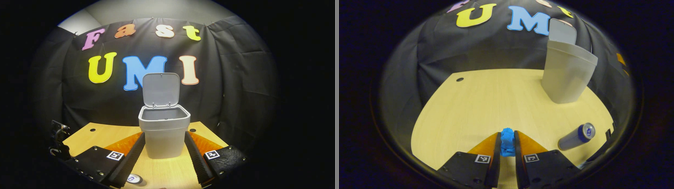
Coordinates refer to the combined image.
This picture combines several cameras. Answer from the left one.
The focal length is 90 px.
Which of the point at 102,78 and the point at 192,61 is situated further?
the point at 192,61

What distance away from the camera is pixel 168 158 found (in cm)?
32.8

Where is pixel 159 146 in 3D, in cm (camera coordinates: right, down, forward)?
(-3.4, 24.6, 29.9)

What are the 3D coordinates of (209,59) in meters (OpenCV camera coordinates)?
(0.409, -0.390, 0.723)

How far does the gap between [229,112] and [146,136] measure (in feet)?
2.61

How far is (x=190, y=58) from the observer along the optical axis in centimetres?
69.1

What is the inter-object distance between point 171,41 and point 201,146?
82.4cm

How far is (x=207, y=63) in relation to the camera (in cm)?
72.9

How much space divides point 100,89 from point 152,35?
69.5 centimetres

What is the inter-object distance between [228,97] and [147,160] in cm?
86.4

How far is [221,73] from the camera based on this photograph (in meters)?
0.73

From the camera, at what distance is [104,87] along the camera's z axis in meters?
0.57

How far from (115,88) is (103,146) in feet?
1.63

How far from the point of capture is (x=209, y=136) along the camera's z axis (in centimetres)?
51.9

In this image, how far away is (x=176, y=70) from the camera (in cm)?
68.0

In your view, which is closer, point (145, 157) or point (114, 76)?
point (145, 157)

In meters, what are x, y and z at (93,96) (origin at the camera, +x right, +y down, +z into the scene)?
(-0.651, 0.010, 0.550)

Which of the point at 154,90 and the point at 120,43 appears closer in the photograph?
the point at 154,90

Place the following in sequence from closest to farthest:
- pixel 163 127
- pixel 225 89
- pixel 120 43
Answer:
pixel 163 127
pixel 120 43
pixel 225 89

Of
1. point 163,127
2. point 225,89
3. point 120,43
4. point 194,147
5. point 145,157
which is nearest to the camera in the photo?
point 194,147

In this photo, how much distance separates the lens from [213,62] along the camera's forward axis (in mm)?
720

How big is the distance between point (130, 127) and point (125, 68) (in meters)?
0.54

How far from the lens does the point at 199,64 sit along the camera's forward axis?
0.71m
